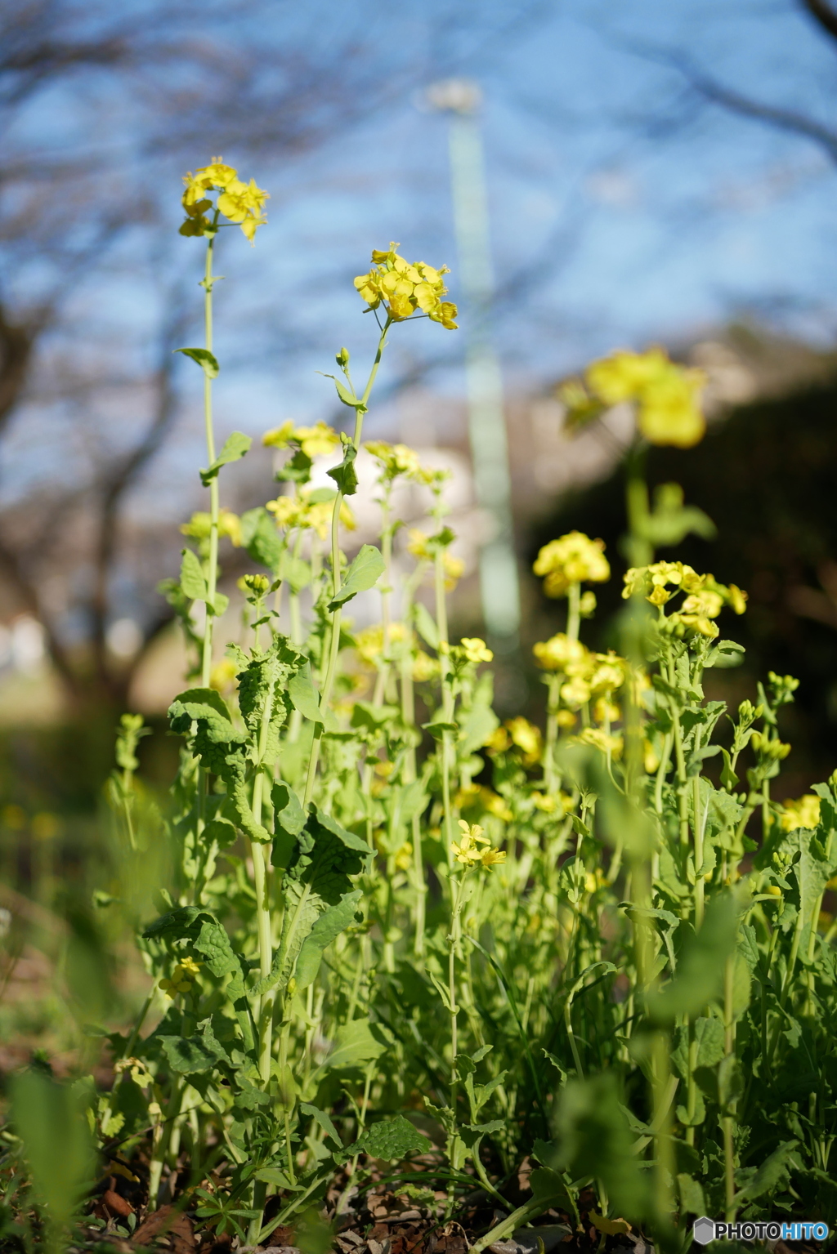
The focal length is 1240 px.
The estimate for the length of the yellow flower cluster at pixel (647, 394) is 57 millimetres.
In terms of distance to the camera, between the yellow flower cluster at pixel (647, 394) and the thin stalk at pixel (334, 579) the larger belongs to the thin stalk.
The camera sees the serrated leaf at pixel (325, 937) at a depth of 712 millimetres.
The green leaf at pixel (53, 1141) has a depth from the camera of 499 millimetres.
